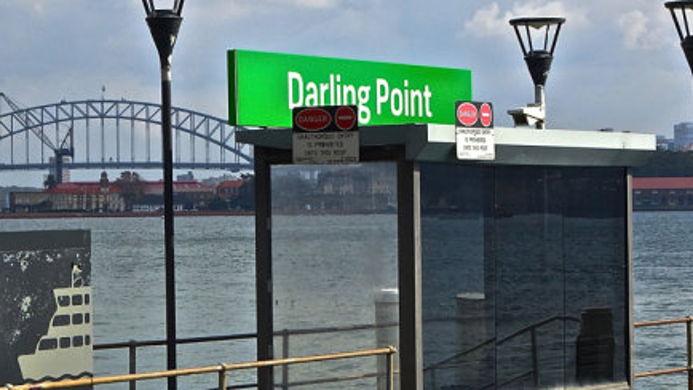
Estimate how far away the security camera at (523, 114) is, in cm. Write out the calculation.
Endpoints: (507, 112), (544, 115)
True span ≈ 34.8 cm
Apparent span = √((544 - 507)² + (115 - 112)²) = 37 px
Focal length ≈ 1880 px
Distance from the camera = focal length · true span / apparent span = 1880 · 34.8 / 37 = 1768.2 cm
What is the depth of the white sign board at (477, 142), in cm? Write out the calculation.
Endpoints: (455, 144), (495, 144)
True span ≈ 32.3 cm
Apparent span = 495 - 455 = 40 px
Distance from the camera = focal length · true span / apparent span = 1880 · 32.3 / 40 = 1518.1 cm
